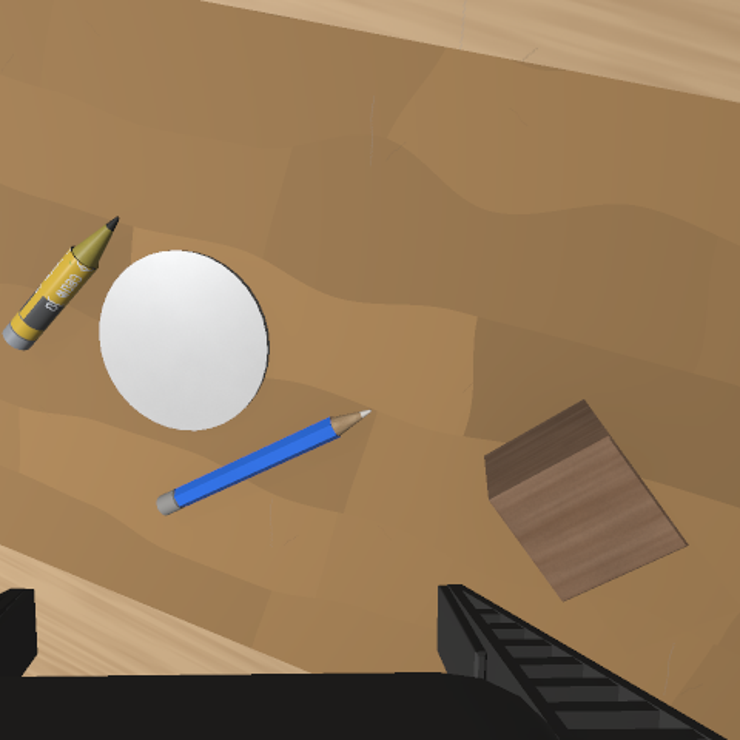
How far across, left or right, is the coaster at pixel 184,339 from the jaws? left: 3.9 cm
Is the fingertip distance to the pencil at pixel 258,461 shorter than 8 cm? nope
Sideways move to line up with the cube at pixel 577,503, please. right: 11.4 cm
left or right to line up w/ the marker at pixel 57,289? left
